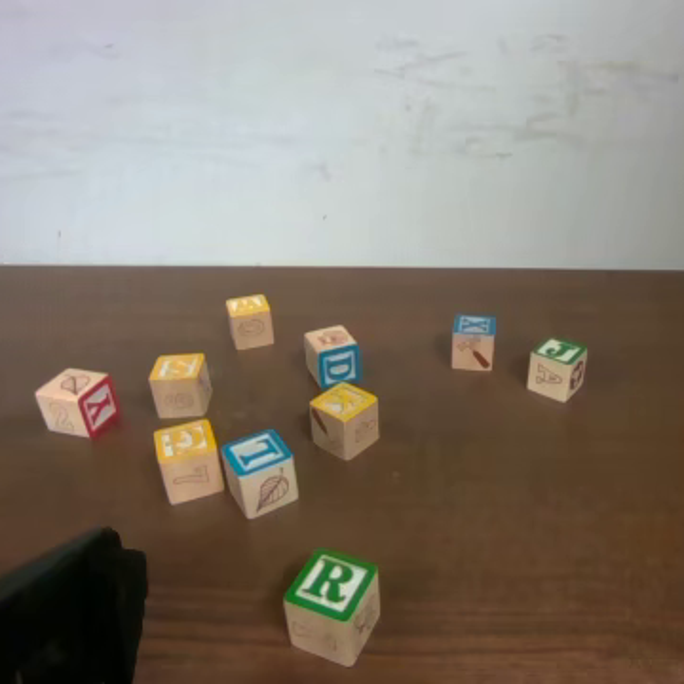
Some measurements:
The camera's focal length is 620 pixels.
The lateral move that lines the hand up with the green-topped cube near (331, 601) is 4.1cm left.
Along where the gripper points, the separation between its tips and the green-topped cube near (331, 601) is 11.1cm.
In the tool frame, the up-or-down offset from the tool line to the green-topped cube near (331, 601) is 12.9cm down.
